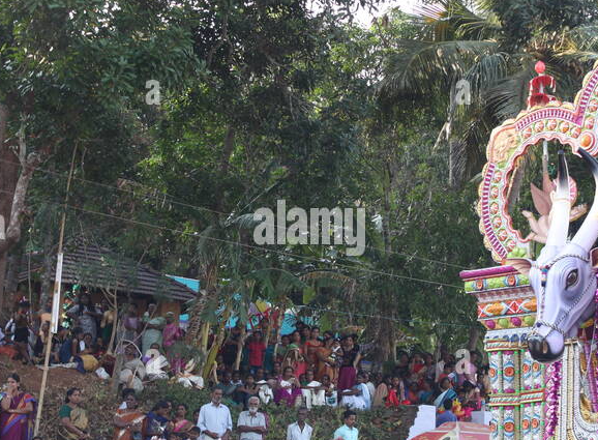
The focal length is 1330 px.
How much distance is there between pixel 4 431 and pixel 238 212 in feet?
21.6

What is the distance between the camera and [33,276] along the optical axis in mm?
26439

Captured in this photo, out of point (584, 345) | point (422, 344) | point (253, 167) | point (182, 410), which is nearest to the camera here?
point (584, 345)

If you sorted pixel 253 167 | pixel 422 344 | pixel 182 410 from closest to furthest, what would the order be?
pixel 182 410 → pixel 253 167 → pixel 422 344

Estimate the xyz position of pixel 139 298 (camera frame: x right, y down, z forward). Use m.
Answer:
(-3.34, 1.64, 27.67)

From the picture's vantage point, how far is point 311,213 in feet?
72.7

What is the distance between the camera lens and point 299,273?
76.1ft

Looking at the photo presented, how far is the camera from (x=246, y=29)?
69.1 feet

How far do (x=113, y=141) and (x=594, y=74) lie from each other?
8.62m

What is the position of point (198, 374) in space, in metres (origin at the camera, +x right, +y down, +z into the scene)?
(-1.78, 2.71, 23.26)

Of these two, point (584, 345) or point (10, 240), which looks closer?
point (584, 345)

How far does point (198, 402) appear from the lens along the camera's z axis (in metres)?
21.3

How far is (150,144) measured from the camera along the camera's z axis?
2489cm

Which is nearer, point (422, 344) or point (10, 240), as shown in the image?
point (10, 240)

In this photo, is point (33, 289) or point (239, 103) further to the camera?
point (33, 289)

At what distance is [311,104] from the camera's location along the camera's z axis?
2336 cm

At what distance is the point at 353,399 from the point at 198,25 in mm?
7636

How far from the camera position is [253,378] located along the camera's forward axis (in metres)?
23.7

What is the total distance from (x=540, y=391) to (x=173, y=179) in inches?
385

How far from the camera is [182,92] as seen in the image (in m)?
20.7

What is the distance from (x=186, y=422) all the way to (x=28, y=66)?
5816 mm

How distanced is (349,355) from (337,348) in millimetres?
755

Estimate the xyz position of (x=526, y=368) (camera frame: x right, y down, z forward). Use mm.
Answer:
(2531, 1649, 14705)
